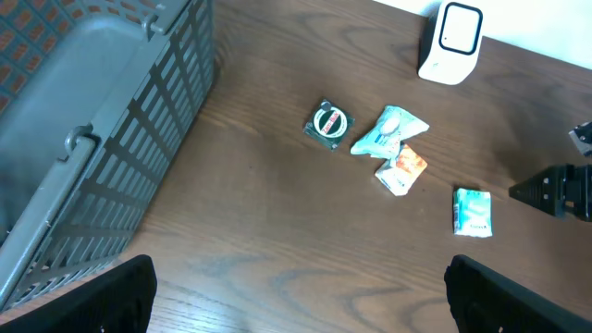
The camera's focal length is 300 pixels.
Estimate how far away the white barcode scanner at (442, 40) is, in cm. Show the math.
Actual size ≈ 10.1 cm
Opposite edges: (422, 36), (478, 49)
Size in the image = sqrt((478 - 422)^2 + (49 - 36)^2) = 57 px
Depth = focal length * actual size / size in the image = 300 * 10.1 / 57 = 53.2 cm
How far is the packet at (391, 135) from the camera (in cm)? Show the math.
Actual size ≈ 9.7 cm
Opposite edges: (374, 156), (410, 113)
Size in the image = sqrt((410 - 374)^2 + (156 - 113)^2) = 56 px
Depth = focal length * actual size / size in the image = 300 * 9.7 / 56 = 52.0 cm
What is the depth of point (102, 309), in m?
0.075
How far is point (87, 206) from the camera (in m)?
0.239
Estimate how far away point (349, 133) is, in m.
0.522
